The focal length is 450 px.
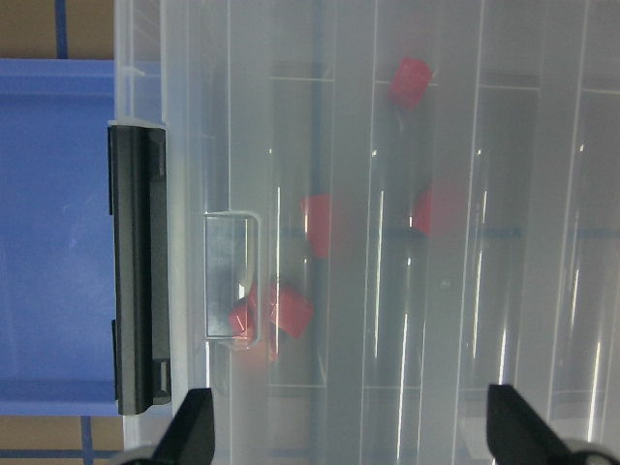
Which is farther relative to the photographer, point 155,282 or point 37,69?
point 37,69

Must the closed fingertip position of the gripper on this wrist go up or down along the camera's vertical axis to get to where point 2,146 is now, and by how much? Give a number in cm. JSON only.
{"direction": "up", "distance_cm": 14.0}

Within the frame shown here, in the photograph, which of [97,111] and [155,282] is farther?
[97,111]

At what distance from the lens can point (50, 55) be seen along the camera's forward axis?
0.415m

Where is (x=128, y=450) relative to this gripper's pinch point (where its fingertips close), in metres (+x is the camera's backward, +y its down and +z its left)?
(-0.124, 0.080, 0.129)

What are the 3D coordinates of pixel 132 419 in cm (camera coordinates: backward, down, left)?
(-28.1, 11.6, 11.3)

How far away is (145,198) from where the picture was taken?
26.3 cm

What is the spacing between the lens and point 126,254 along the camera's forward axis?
0.263 metres

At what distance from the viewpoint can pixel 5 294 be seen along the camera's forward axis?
0.443m

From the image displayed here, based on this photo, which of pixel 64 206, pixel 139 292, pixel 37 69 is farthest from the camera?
pixel 64 206

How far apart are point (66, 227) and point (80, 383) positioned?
0.160 metres

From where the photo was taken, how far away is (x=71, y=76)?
0.392 metres

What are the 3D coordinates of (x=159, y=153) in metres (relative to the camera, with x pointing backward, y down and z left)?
(-0.265, -0.048, 0.090)

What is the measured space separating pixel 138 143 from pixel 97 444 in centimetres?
36.4

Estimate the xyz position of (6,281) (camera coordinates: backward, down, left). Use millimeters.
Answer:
(-441, 46, 302)

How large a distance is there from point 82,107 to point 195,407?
381 mm

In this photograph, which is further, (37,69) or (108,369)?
(108,369)

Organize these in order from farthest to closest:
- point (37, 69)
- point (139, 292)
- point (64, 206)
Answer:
point (64, 206)
point (37, 69)
point (139, 292)

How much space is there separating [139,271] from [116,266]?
14 millimetres

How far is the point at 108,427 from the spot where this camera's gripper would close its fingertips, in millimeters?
404

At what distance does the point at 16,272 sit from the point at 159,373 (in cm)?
25.3

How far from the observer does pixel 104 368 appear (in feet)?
1.497

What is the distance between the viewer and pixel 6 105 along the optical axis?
41.8cm

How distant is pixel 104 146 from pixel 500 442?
41.2 cm

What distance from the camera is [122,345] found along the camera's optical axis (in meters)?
0.271

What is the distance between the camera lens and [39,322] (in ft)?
1.468
